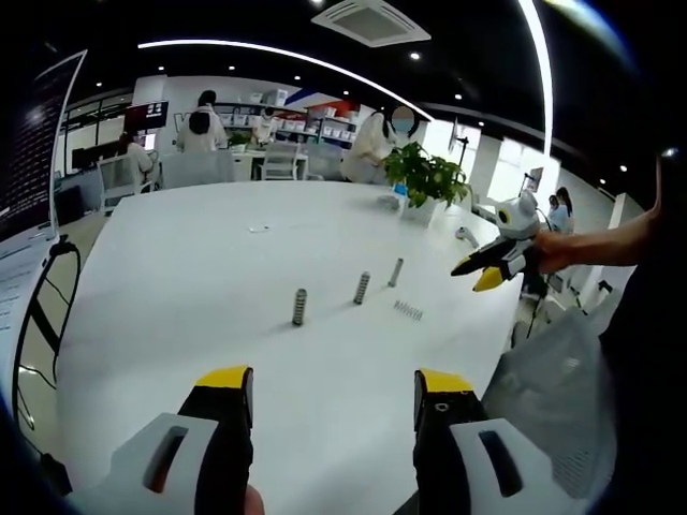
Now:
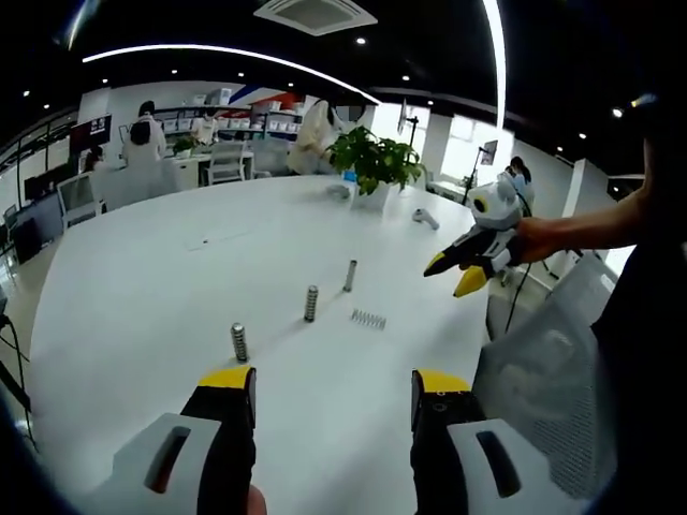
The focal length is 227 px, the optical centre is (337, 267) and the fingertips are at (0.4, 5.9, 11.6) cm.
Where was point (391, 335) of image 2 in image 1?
[426, 327]
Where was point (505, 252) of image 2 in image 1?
[520, 258]
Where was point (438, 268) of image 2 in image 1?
[464, 270]
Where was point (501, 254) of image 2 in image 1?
[517, 259]
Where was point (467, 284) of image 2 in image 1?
[485, 281]
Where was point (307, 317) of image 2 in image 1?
[356, 299]
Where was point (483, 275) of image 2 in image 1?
[500, 275]
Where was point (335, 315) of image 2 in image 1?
[380, 303]
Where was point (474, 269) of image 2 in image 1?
[492, 269]
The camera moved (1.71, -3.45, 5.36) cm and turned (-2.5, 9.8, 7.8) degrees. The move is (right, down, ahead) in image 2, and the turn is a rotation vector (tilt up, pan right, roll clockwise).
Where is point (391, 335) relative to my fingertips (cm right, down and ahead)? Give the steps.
Same point in image 1: (426, 327)
Lens distortion: small
With the camera's turn undone = (426, 327) rotated by (2.5, -9.8, -7.8) degrees = (389, 304)
Disparity in y = 304 − 335 = -31 px
Pixels from centre = 304 − 267 = 37 px
Depth = (focal length × move down − pixels from centre × move ahead) ÷ disparity = (227 × (-3.45) − 37 × 5.36) ÷ (-31) = (-783.15 − 198.32) ÷ (-31) = -981.47 ÷ (-31) = 31.7 cm
Right of the camera ≈ 7.9 cm
Down from the camera ≈ 10.0 cm
Offset = (right, down, depth) − fingertips = (7.9, 10.0, 31.7) − (0.4, 5.9, 11.6) = (7.5, 4.1, 20.1) cm
Is that point where the fingertips would close? no
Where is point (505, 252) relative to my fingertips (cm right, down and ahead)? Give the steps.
Same point in image 1: (520, 258)
Lens distortion: too large to triangulate
Estimated depth ≈ 24.1 cm
Right of the camera ≈ 22.3 cm
Down from the camera ≈ -2.0 cm
Offset = (right, down, depth) − fingertips = (22.3, -2.0, 24.1) − (0.4, 5.9, 11.6) = (21.9, -7.9, 12.5) cm
Is that point where the fingertips would close? no
